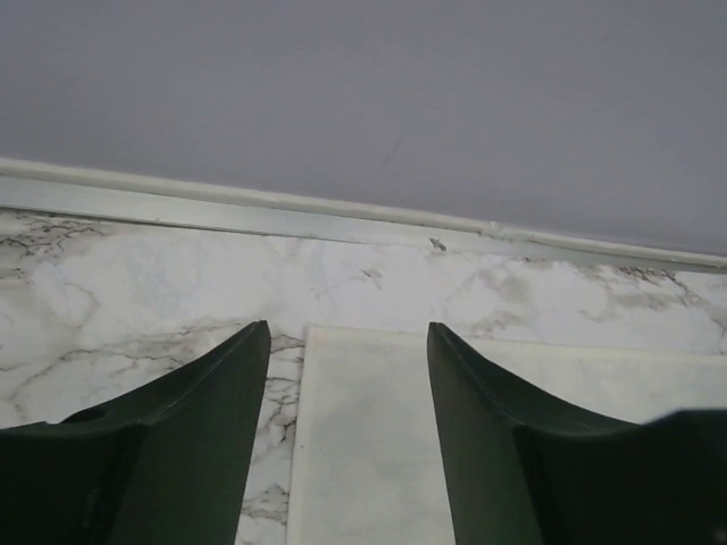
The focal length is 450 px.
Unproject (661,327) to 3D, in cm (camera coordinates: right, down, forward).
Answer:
(24.3, 4.1, 36.2)

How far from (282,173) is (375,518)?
0.726 ft

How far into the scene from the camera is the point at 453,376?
111 millimetres

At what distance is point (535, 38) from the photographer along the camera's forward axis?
176 millimetres

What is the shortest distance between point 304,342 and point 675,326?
307mm

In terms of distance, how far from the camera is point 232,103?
0.718ft

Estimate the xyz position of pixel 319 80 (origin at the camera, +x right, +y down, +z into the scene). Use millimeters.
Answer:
(-21, -90, 202)

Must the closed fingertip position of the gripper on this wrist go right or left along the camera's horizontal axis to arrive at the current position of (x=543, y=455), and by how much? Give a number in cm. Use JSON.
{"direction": "right", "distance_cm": 2.8}

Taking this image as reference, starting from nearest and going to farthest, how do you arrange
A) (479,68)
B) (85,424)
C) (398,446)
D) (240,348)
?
(85,424) < (240,348) < (479,68) < (398,446)

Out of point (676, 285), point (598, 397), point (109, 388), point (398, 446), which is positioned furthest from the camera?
point (676, 285)

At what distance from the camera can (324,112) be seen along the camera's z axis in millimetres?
225

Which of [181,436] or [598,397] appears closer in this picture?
[181,436]

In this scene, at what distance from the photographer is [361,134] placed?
243 millimetres

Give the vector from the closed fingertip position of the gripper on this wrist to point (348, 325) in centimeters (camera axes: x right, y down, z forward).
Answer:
(-0.6, 1.3, 14.6)

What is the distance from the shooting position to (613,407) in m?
0.330

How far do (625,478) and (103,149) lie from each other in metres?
0.297

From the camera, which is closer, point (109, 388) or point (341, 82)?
point (341, 82)

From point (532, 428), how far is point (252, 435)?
90 millimetres

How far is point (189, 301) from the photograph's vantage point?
0.273 metres

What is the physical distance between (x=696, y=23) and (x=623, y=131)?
70 millimetres

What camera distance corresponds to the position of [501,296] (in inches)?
13.01

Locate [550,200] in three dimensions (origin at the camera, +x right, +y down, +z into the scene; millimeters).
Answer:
(132, -56, 317)

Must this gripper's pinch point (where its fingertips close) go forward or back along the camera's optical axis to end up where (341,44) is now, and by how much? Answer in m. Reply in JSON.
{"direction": "forward", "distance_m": 0.033}

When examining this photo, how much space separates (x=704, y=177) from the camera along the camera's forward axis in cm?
28.2

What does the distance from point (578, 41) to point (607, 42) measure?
0.011 m

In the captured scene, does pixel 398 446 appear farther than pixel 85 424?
Yes

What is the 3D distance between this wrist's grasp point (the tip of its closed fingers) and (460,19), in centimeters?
12.7
